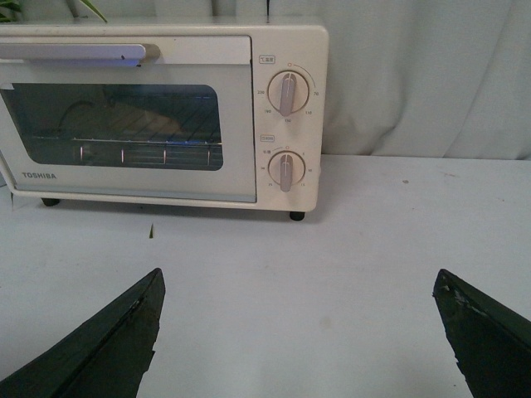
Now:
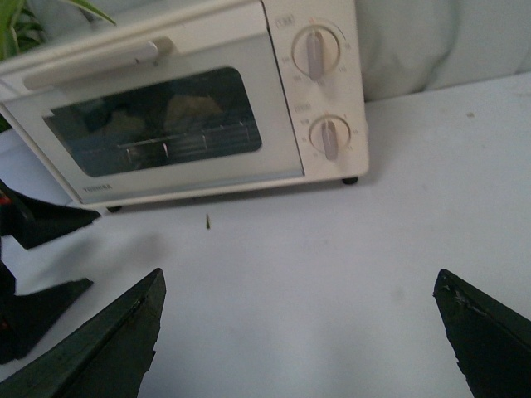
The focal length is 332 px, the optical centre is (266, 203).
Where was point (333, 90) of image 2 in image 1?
[297, 129]
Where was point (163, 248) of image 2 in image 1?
[98, 249]
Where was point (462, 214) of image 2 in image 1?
[390, 261]
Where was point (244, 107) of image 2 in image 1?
[213, 126]
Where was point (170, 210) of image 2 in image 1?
[114, 214]
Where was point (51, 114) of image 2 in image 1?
[12, 88]
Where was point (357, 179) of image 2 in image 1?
[303, 215]
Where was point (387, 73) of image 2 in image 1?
[342, 132]
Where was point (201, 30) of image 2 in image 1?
[190, 47]
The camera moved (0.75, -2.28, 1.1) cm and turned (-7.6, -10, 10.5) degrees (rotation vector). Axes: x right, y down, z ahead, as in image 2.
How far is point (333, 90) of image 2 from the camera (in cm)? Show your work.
In image 1: (297, 129)
Lens distortion: small
Without the rotation = (297, 129) rotated by (7.6, 10, -10.5) degrees = (340, 68)
Disparity in y = 68 - 90 = -22 px
Pixels from centre = 68 - 203 = -135 px
Depth = (focal length * move down - pixels from centre * move ahead) / disparity = (332 * (-2.28) - (-135) * 1.1) / (-22) = (-756.96 - (-148.5)) / (-22) = -608.46 / (-22) = 27.7 cm
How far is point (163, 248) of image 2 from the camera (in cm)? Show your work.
In image 1: (98, 249)
Lens distortion: small
Without the rotation = (98, 249) rotated by (7.6, 10, -10.5) degrees = (173, 226)
Disparity in y = 226 - 248 = -22 px
Pixels from centre = 226 - 203 = 23 px
Depth = (focal length * move down - pixels from centre * move ahead) / disparity = (332 * (-2.28) - 23 * 1.1) / (-22) = (-756.96 - 25.3) / (-22) = -782.26 / (-22) = 35.6 cm
